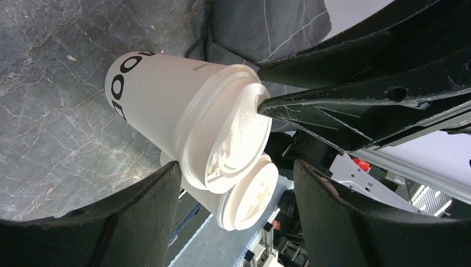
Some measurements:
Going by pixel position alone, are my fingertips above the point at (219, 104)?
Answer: No.
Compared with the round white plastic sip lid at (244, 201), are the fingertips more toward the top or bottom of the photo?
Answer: The fingertips are nearer the top of the photo than the round white plastic sip lid at (244, 201).
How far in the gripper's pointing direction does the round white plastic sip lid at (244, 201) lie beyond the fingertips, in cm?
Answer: The round white plastic sip lid at (244, 201): 1.7 centimeters.
